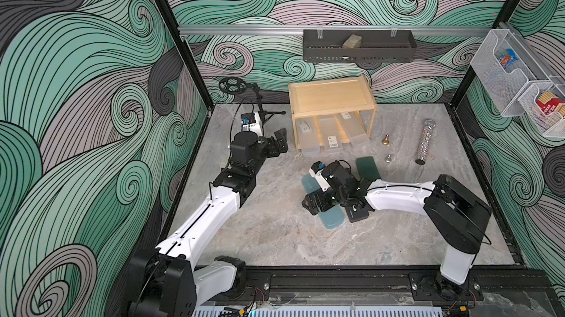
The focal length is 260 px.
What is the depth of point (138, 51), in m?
0.796
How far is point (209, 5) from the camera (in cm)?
92.4
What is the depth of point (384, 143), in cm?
109.2
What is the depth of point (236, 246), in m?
0.829
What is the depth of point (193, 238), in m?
0.451
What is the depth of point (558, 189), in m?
0.739
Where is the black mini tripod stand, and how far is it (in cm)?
(230, 85), 95.0 cm
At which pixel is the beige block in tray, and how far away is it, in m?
(353, 41), 0.928 m
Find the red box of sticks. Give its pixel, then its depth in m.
(548, 102), 0.675 m
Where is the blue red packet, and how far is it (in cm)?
(507, 59), 85.2 cm
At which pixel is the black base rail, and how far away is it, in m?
(499, 284), 0.761 m
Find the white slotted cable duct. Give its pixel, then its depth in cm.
(433, 315), 70.4 cm
